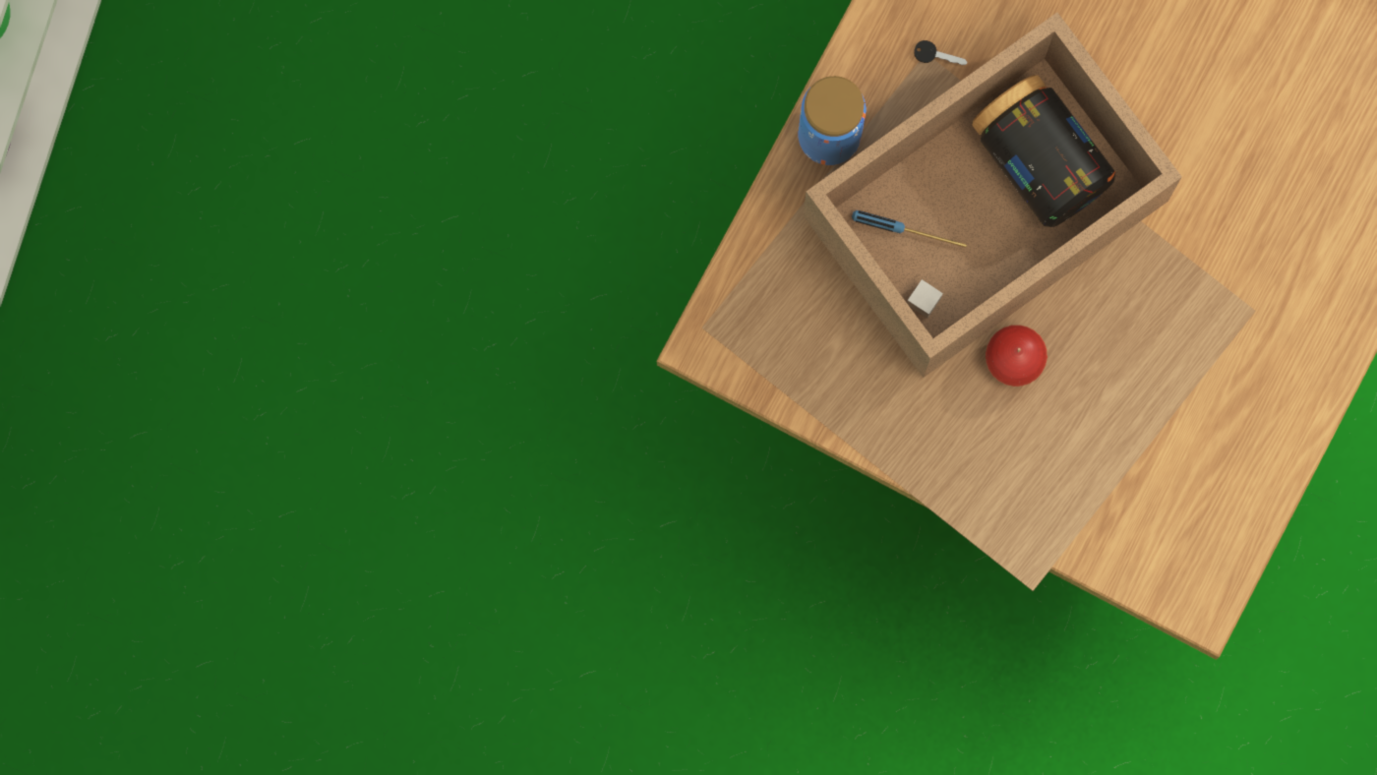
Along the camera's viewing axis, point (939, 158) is 4.28 metres out.
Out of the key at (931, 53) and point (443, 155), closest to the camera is the key at (931, 53).
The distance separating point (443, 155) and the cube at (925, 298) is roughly 1.02 metres.
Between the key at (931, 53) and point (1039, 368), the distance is 0.34 metres.
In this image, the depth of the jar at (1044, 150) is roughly 4.20 metres.
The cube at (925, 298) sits 4.24 metres from the camera.
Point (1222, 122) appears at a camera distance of 4.29 metres.
